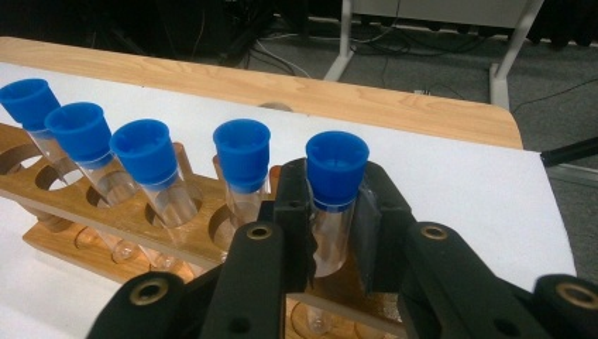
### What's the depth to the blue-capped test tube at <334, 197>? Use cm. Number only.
7.2

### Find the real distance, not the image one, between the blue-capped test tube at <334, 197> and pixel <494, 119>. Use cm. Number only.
32.0

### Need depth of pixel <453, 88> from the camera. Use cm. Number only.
144.6

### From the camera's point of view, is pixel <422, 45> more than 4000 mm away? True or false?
false

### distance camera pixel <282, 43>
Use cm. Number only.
186.4

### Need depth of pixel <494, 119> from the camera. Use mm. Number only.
318

